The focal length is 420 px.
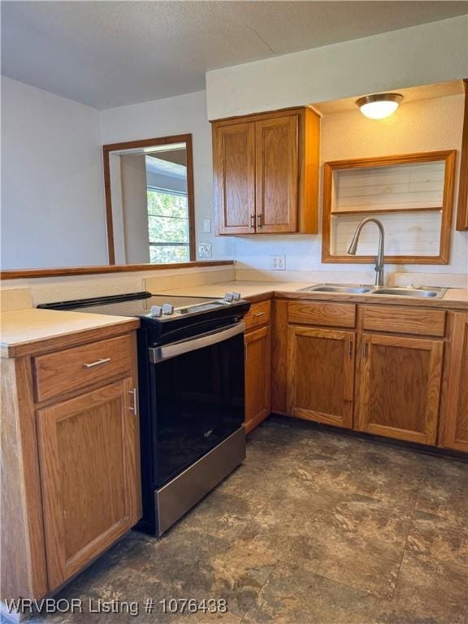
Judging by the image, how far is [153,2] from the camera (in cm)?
198

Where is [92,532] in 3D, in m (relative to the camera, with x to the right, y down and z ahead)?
(-0.47, 0.73, 1.39)

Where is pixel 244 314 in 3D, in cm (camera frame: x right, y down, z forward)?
(6, 1, 217)

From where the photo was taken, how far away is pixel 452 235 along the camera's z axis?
100 inches

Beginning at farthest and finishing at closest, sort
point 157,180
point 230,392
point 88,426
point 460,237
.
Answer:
point 157,180 > point 460,237 > point 230,392 > point 88,426

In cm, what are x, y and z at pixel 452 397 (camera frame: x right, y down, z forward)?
(112, 44, 215)

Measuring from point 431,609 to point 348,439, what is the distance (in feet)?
3.93

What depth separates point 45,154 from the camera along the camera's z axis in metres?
3.23

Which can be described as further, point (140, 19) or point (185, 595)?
point (140, 19)

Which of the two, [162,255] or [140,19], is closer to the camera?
[140,19]

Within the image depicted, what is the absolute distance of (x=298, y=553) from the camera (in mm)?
1536

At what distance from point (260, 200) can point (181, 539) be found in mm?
2030

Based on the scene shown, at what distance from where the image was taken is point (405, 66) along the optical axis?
2266 millimetres

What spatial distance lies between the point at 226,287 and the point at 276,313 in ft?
1.35

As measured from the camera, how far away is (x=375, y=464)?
219cm

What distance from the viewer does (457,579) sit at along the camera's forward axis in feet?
4.64

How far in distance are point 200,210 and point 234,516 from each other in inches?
91.1

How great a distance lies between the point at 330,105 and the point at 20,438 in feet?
8.08

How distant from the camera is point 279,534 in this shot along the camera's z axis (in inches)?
64.7

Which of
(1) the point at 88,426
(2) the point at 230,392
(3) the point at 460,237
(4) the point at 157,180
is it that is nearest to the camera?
(1) the point at 88,426

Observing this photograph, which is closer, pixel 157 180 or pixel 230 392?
pixel 230 392

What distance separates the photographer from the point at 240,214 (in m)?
2.87

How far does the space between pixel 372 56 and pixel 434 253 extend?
1200mm
